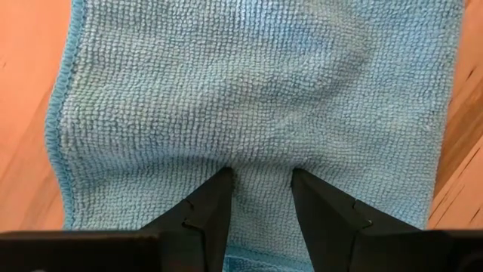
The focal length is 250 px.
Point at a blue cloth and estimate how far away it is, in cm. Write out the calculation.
Position in the image: (264, 87)
Endpoints: (46, 135), (441, 135)
Size in the image = 441 - 46 = 395 px
True size ≈ 16.3 cm
Distance from the camera = focal length * true size / size in the image = 250 * 16.3 / 395 = 10.3 cm
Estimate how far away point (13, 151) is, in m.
0.105
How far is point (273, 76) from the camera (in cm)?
9.7
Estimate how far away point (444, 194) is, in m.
0.115
